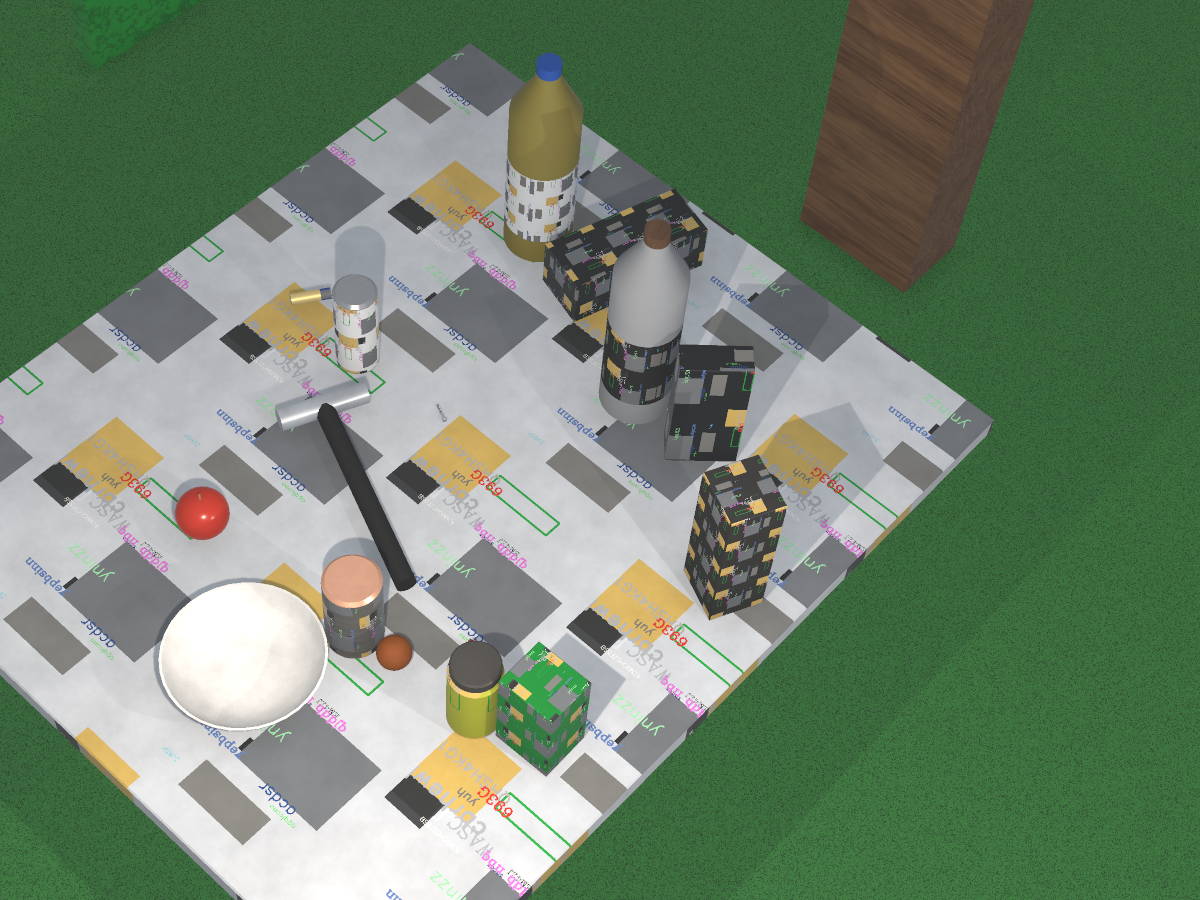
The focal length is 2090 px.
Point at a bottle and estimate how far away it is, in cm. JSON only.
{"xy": [542, 161], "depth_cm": 248.3}
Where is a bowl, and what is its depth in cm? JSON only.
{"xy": [243, 656], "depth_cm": 229.7}
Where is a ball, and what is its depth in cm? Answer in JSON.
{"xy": [394, 652], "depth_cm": 227.5}
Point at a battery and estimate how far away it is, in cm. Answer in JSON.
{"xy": [310, 296], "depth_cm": 256.9}
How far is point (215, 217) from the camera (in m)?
3.832
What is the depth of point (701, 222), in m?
2.600
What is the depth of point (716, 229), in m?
2.690
